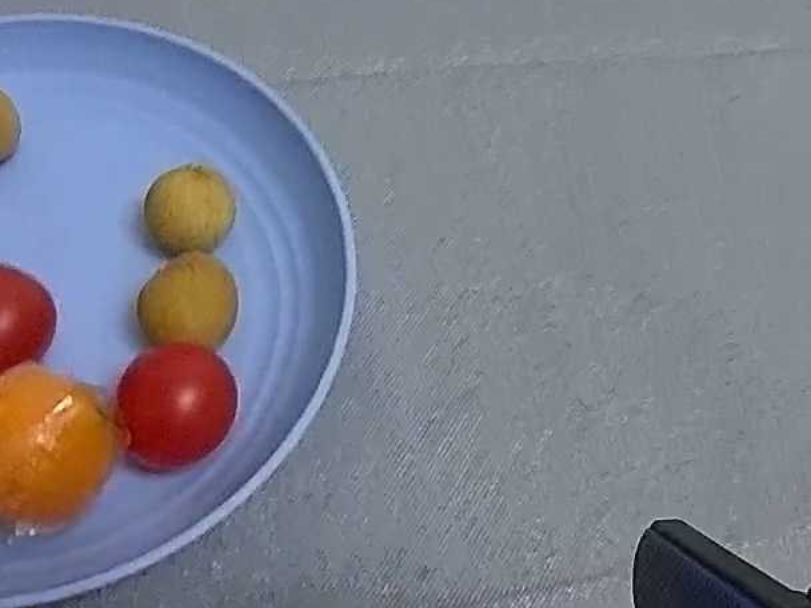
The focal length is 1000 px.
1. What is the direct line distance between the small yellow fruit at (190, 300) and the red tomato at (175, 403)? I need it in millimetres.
around 33 mm
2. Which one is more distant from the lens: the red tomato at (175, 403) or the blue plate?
the blue plate
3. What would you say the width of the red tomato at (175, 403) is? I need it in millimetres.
around 29 mm
